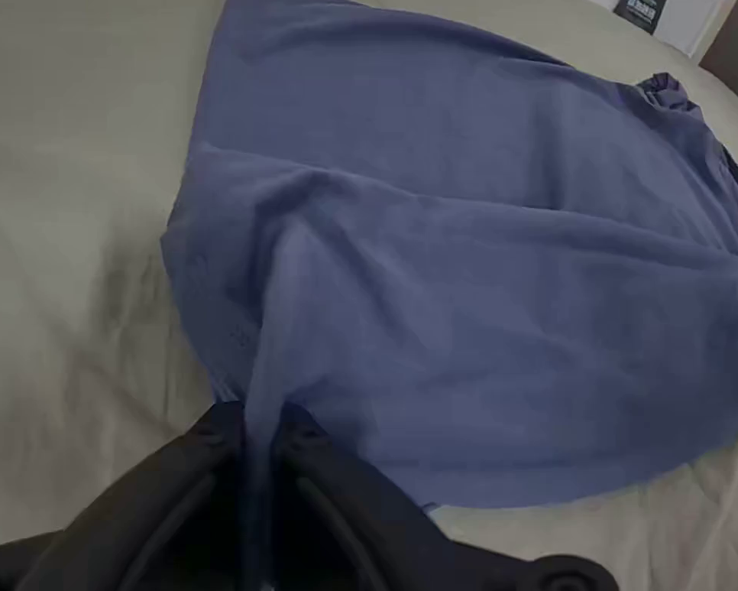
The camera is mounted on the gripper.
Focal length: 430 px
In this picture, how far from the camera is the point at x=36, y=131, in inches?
about 5.8 inches
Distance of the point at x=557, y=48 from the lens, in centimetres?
about 43.3 centimetres
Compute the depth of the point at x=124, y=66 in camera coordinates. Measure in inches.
about 7.3 inches
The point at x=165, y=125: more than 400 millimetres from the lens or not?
no
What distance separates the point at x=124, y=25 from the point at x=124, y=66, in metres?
about 0.051 metres
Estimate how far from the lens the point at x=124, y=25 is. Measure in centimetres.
about 20.3 centimetres
